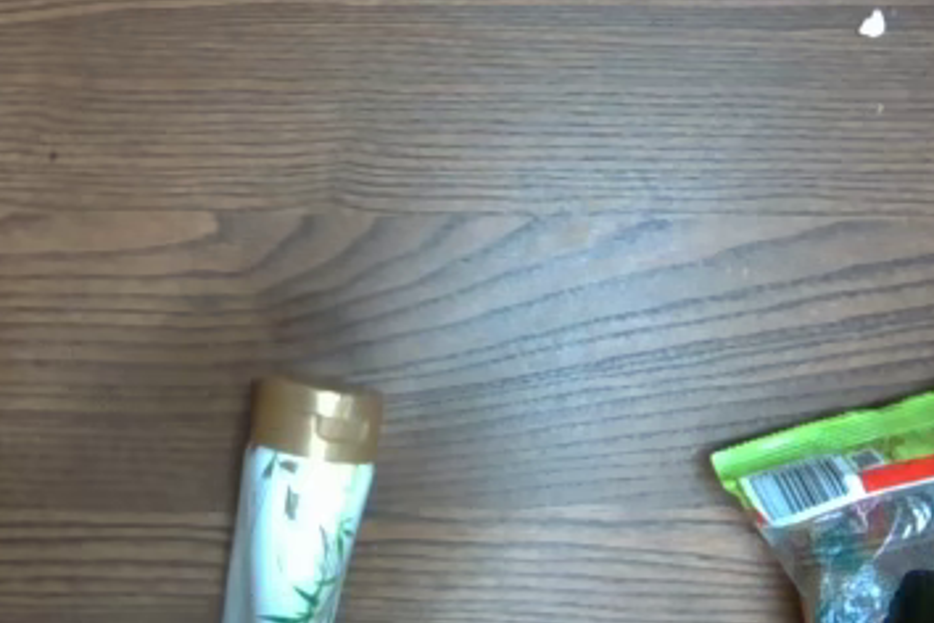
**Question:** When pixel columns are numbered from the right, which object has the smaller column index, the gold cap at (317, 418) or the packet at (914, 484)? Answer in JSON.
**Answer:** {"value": "the packet"}

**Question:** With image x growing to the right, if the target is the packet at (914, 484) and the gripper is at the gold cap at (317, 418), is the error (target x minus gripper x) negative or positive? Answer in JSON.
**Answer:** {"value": "positive"}

